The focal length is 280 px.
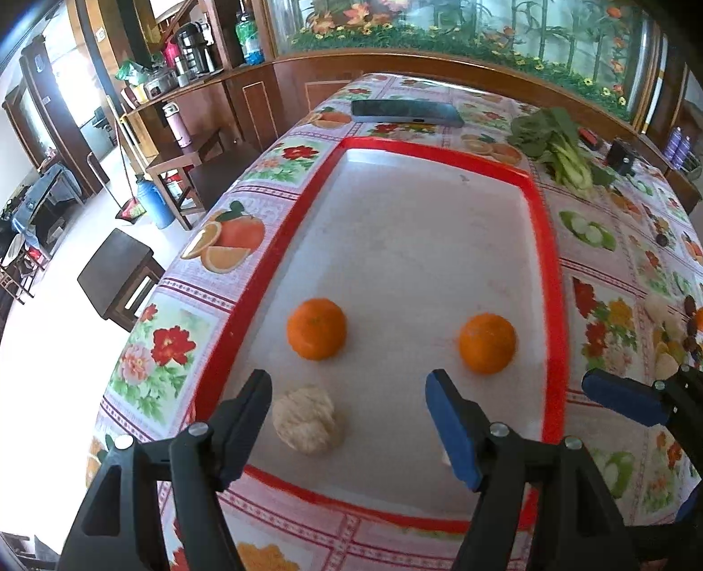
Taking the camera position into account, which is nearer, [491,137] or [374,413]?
[374,413]

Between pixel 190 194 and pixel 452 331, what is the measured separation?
1612mm

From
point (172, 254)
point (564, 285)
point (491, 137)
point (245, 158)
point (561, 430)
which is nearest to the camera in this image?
point (561, 430)

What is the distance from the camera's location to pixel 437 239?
0.213 metres

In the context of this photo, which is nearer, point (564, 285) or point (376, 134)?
point (564, 285)

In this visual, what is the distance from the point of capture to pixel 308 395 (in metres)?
0.128

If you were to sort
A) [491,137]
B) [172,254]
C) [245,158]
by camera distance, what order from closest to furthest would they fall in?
[491,137]
[245,158]
[172,254]

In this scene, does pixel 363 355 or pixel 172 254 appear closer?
pixel 363 355

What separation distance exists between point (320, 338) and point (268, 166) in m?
0.221

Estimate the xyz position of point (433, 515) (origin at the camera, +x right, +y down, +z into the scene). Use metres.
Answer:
(0.047, 0.127, 0.109)

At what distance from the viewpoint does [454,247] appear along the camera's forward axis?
0.680 ft

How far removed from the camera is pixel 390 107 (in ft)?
1.149

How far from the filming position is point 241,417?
0.078 meters

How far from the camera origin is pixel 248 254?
21.3 cm

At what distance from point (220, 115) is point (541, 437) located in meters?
1.527

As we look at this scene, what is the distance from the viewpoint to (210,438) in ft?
0.214

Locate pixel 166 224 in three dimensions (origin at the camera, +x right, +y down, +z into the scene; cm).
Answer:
(-112.7, -38.9, 139.0)

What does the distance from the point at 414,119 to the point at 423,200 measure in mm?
183

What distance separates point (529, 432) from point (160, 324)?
274 millimetres

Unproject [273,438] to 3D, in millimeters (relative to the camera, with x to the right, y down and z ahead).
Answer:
(-46, 89, 140)

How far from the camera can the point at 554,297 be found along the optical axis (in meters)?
0.154

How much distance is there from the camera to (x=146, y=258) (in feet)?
2.093

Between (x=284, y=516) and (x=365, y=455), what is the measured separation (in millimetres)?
63
